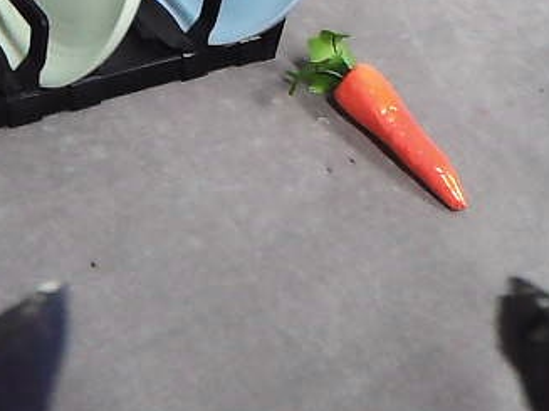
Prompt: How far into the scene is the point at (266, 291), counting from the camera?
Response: ~47.0 centimetres

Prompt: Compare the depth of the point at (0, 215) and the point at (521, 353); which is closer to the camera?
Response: The point at (521, 353)

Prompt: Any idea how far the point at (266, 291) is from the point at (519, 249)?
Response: ~20.3 centimetres

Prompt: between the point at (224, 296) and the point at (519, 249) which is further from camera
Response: The point at (519, 249)

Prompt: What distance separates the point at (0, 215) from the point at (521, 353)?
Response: ~39.3 centimetres

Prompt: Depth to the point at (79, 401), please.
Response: ~39.6 centimetres

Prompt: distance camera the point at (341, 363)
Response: ~44.8 centimetres

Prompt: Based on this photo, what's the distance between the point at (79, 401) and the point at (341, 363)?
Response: ~14.7 centimetres

